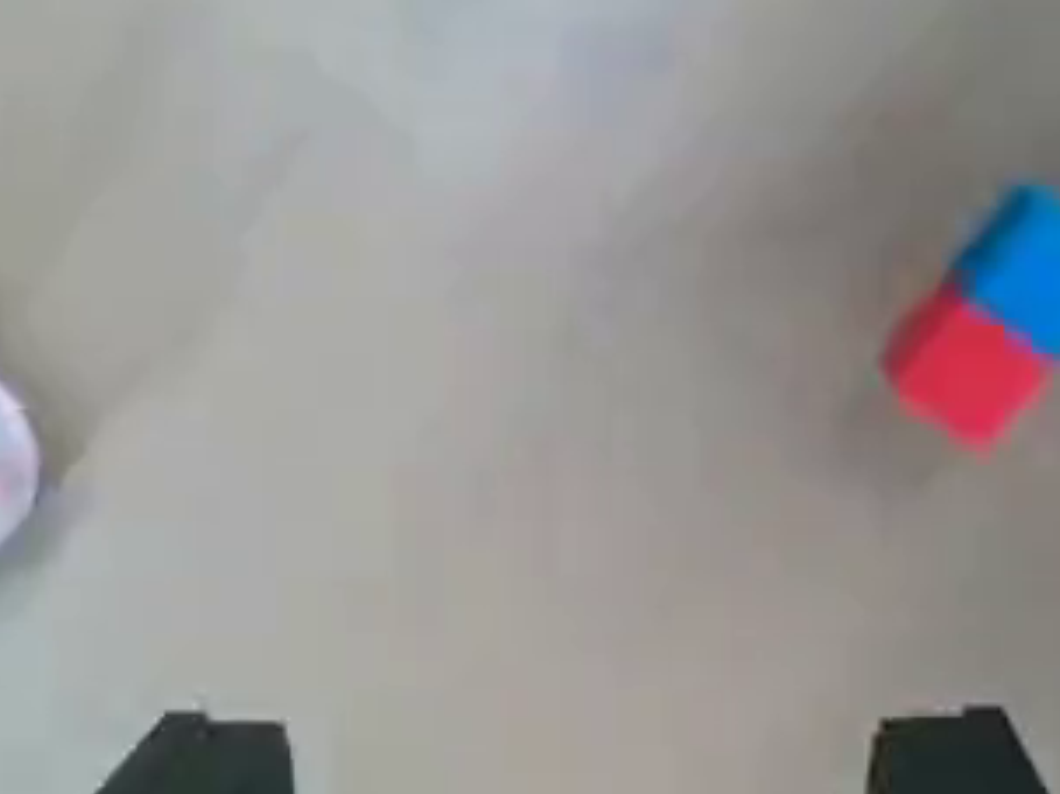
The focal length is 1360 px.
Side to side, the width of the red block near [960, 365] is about 4.5cm.
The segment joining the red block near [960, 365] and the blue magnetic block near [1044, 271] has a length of 3.7cm.
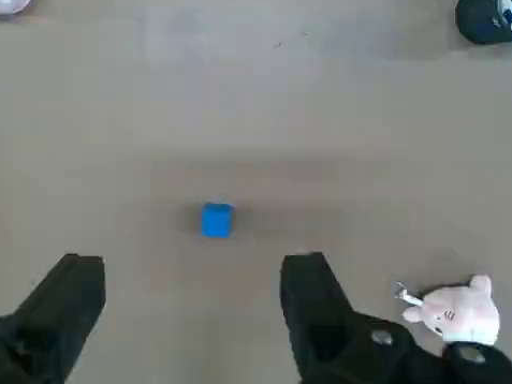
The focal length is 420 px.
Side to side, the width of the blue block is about 3.8cm.
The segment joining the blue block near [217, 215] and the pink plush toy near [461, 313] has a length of 33.4cm.
